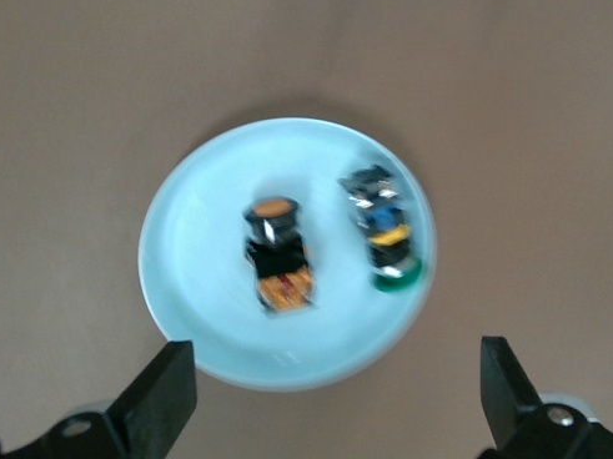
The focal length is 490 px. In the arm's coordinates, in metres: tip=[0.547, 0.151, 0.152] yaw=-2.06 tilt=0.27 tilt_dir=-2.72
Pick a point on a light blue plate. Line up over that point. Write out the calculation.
Light blue plate: pixel (196, 277)
Where the gripper would land: (301, 198)
Gap right in the image ≈ -0.072 m
Gap up in the image ≈ -0.047 m
Image right, in the arm's axes = (cos(yaw), sin(yaw)) = (cos(-2.06), sin(-2.06)) = (-0.470, -0.883)
Image up, in the arm's axes = (-sin(yaw), cos(yaw)) = (0.883, -0.470)
Move = gap right · image right + gap up · image up = -0.072 · (-0.470, -0.883) + (-0.047) · (0.883, -0.470) = (-0.008, 0.086) m
Target = tip + move = (0.547, 0.151) + (-0.008, 0.086) = (0.539, 0.237) m
Distance to move = √((-0.008)² + 0.086²) = 0.086 m
Lined up already (within 0.02 m)? 0.086 ≥ 0.02, so no
